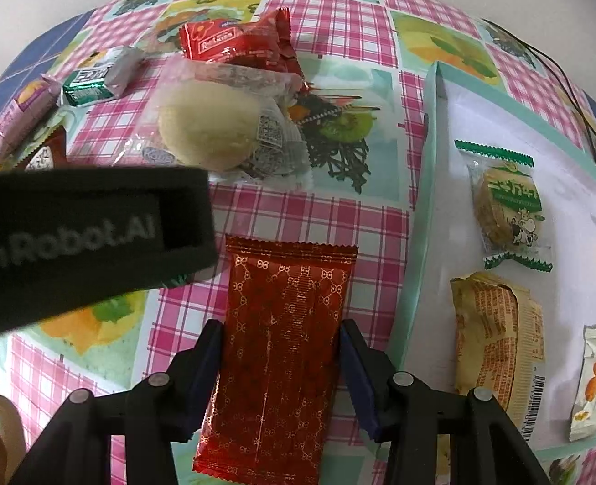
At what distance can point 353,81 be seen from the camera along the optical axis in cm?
17.5

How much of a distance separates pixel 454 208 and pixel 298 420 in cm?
13.7

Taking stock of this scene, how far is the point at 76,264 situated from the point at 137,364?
0.108 metres

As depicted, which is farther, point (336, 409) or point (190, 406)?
point (336, 409)

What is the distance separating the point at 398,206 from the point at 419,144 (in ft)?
0.166

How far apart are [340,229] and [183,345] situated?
97mm

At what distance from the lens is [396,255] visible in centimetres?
13.8

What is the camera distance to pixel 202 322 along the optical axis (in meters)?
0.125

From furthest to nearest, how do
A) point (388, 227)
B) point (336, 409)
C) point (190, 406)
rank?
1. point (388, 227)
2. point (336, 409)
3. point (190, 406)

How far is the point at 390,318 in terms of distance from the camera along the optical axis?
0.129 meters

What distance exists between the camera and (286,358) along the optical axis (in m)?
0.109

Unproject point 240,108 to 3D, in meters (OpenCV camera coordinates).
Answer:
(-0.026, -0.062, 0.118)

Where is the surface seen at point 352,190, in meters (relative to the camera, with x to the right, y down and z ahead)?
(0.030, -0.028, 0.149)

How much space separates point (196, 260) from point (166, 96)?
0.112 metres

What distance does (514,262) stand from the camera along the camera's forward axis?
135 mm

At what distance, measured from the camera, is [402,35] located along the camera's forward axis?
0.195m

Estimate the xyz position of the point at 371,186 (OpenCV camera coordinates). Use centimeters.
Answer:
(4.1, -3.1, 15.0)

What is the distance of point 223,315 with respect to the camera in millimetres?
127

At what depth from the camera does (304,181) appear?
149 mm

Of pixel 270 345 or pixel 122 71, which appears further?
pixel 122 71

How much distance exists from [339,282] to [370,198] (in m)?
0.053

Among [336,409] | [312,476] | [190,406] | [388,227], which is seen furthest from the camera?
[388,227]

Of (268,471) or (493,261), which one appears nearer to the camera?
(268,471)
